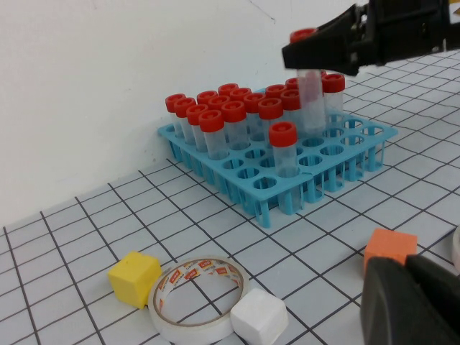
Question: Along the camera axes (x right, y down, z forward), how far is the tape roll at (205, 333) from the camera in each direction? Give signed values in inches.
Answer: [-0.8, 5.0, 14.0]

